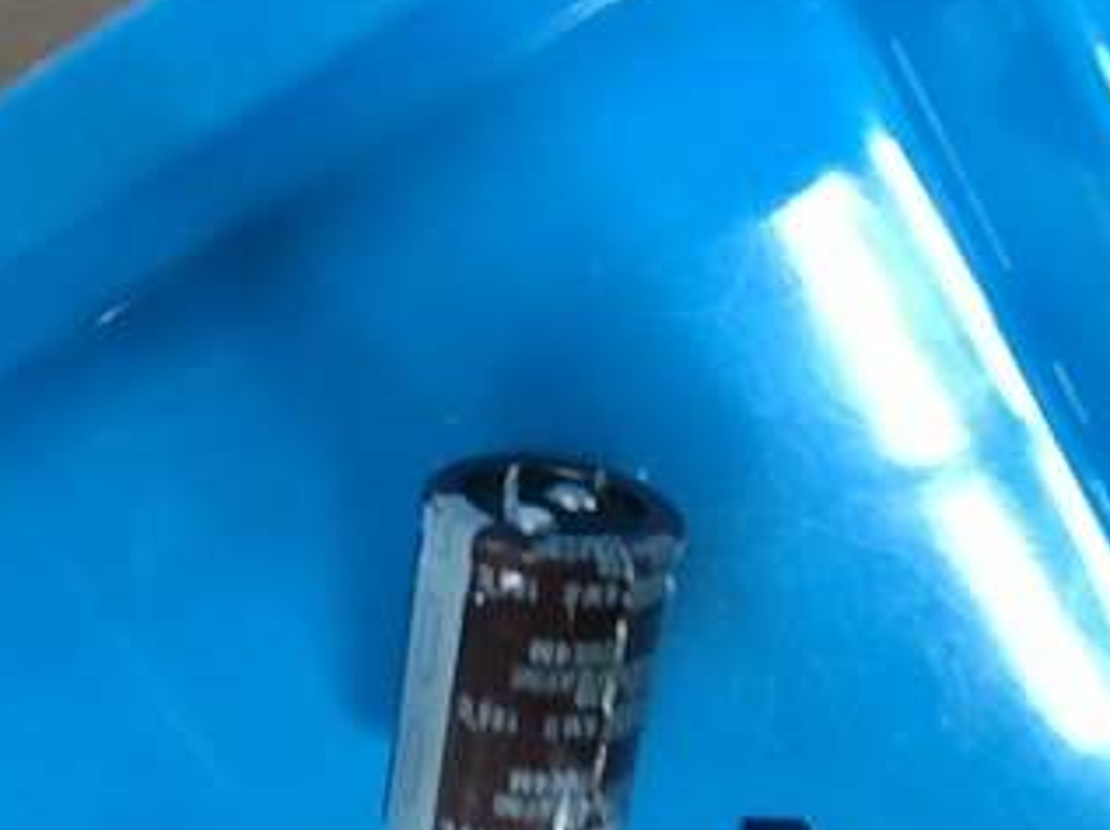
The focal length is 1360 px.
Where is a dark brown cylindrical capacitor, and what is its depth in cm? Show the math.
Position in the image: (544, 562)
Edge pixels: (408, 669), (644, 697)
Span in the image = sqrt((644 - 408)^2 + (697 - 669)^2) = 238 px
Real span ≈ 2.6 cm
Depth = focal length * real span / span in the image = 1360 * 2.6 / 238 = 14.9 cm
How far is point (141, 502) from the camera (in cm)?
17.4
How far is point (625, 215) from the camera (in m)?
0.160
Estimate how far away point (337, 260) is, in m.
0.164
